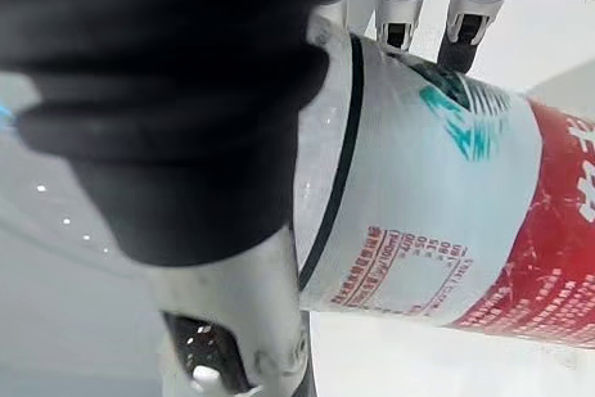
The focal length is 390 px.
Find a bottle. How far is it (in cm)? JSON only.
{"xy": [464, 206], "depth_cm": 9.3}
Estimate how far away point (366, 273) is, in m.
0.094
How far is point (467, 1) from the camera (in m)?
0.126
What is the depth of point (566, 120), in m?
0.105
